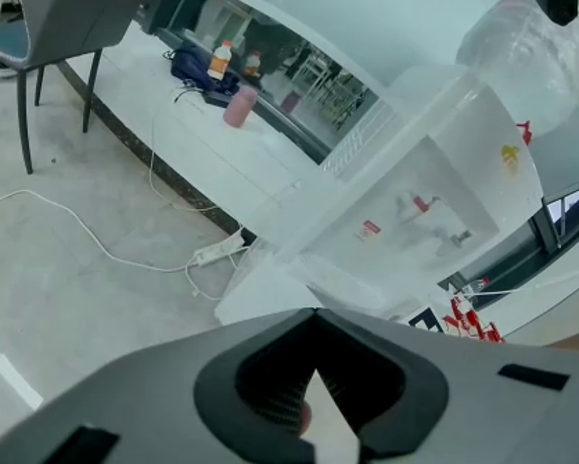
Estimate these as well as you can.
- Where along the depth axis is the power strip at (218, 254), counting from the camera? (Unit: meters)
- 0.769 m
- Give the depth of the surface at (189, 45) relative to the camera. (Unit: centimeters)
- 62.4 cm
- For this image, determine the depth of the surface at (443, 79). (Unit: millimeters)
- 169 mm
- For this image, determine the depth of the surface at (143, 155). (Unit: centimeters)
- 79.2 cm
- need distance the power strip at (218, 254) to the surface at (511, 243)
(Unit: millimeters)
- 1836 mm
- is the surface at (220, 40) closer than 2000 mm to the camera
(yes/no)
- yes
